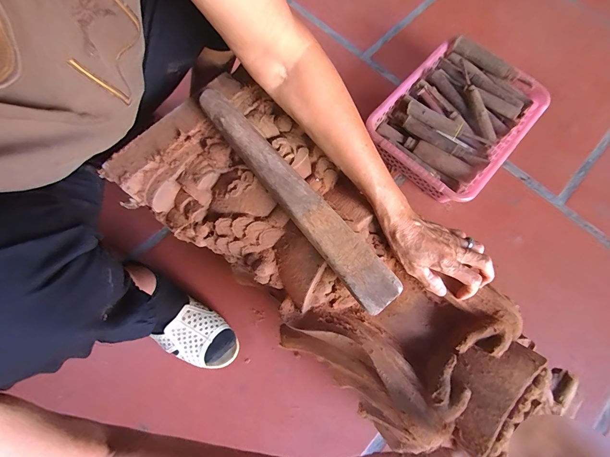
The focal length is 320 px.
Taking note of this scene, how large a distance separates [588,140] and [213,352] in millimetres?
892

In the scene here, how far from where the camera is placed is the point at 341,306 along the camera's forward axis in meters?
0.432

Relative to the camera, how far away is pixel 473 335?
1.322 feet

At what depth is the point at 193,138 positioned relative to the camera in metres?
0.425

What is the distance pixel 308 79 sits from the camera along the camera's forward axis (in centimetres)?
34.2

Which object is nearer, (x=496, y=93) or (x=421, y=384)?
(x=421, y=384)

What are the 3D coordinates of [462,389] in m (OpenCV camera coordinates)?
(0.187, 0.192, 0.383)

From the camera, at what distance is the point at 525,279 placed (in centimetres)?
59.1

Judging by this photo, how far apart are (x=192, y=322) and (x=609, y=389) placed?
0.695m

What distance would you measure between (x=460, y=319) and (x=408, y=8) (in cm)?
80.5

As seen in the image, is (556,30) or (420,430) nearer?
(420,430)

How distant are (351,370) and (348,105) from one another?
32.9 centimetres

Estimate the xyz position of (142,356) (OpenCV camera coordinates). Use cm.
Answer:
(-26.3, 20.7, 52.1)

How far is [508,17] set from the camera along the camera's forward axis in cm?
84.5

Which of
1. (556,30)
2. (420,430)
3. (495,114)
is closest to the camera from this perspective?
(420,430)

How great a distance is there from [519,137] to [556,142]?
22.6cm

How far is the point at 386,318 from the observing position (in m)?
0.435

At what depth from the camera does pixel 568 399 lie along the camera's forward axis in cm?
47.2

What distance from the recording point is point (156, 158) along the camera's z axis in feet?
1.336

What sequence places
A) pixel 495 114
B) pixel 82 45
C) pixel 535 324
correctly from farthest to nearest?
pixel 495 114
pixel 535 324
pixel 82 45

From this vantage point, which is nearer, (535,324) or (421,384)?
(421,384)

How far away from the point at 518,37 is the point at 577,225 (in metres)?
0.530

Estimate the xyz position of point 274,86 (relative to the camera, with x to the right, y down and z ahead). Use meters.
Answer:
(-0.034, -0.159, 0.359)
